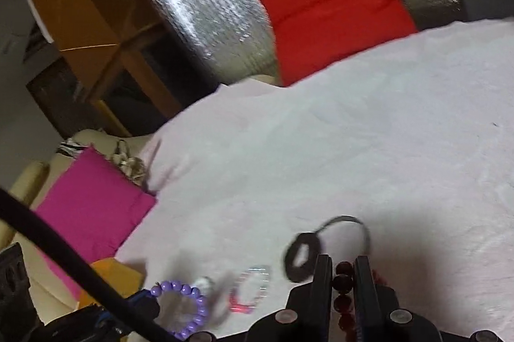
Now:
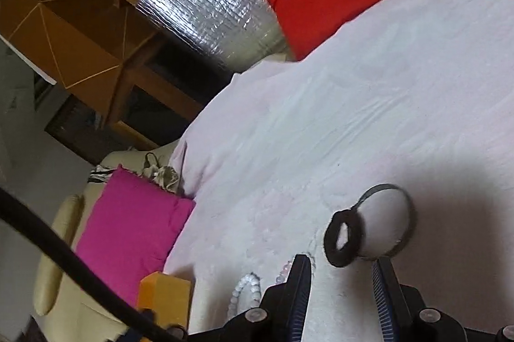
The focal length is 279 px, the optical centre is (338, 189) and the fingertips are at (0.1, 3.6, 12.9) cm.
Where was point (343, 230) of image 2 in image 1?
[302, 251]
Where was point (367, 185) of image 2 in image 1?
[331, 214]
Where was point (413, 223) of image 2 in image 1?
[366, 254]
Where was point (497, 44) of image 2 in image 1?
[472, 109]
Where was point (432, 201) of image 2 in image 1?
[387, 237]
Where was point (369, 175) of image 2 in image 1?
[333, 206]
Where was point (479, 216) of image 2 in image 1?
[426, 255]
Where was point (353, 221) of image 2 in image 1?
[314, 244]
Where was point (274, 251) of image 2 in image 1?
[232, 260]
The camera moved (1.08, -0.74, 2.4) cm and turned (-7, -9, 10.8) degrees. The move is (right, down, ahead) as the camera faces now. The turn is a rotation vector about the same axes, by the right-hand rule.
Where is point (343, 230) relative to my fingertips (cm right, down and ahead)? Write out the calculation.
Match in image 1: (302, 251)
Lens distortion: too large to triangulate
Depth by eye ≈ 23.4 cm
Right of the camera = (x - centre x) × depth / focal length = (343 - 338) × 23.4 / 279 = 0.4 cm
Down from the camera = (y - centre y) × depth / focal length = (230 - 189) × 23.4 / 279 = 3.4 cm
Offset = (right, down, depth) - fingertips = (0.4, 3.4, 23.4) - (0.1, 3.6, 12.9) = (0.3, -0.2, 10.5) cm
Between the fingers? no
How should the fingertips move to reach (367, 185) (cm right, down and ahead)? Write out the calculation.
Match in image 1: (331, 214)
Lens distortion: small
Without the rotation = (331, 214) rotated by (7, 9, -10.8) degrees = (376, 177)
Shift in x = 376 - 367 = 9 px, too small to triangulate
Depth by eye ≈ 24.3 cm
Right of the camera = (x - centre x) × depth / focal length = (367 - 338) × 24.3 / 279 = 2.5 cm
Down from the camera = (y - centre y) × depth / focal length = (185 - 189) × 24.3 / 279 = -0.3 cm
Offset = (right, down, depth) - fingertips = (2.5, -0.3, 24.3) - (0.1, 3.6, 12.9) = (2.4, -3.9, 11.4) cm
Between the fingers? no
